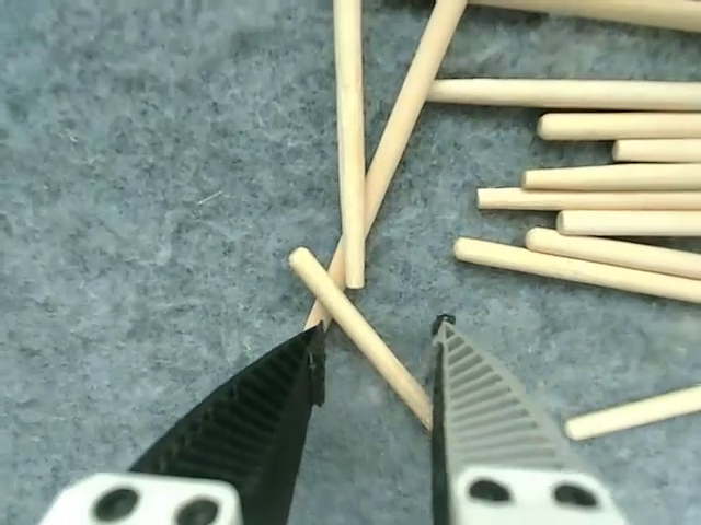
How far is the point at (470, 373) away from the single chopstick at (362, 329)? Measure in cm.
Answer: 3.1
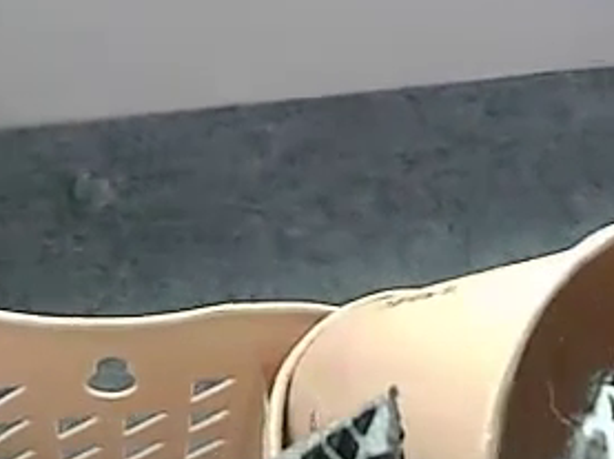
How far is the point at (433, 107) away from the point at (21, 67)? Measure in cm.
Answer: 19.8
